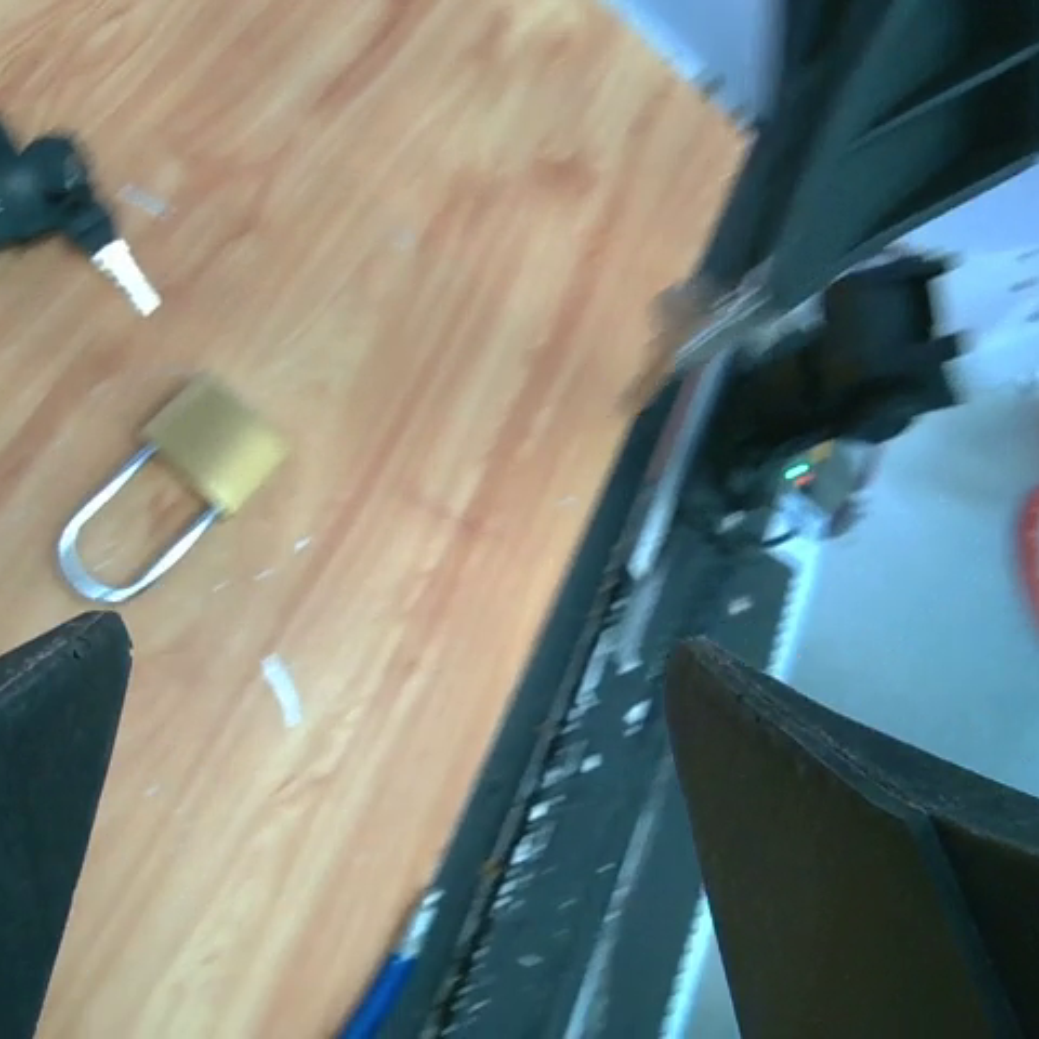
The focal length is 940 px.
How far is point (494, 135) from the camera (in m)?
0.59
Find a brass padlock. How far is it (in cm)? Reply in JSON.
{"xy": [206, 431], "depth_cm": 43.6}
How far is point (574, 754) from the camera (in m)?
0.50
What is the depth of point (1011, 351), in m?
0.47
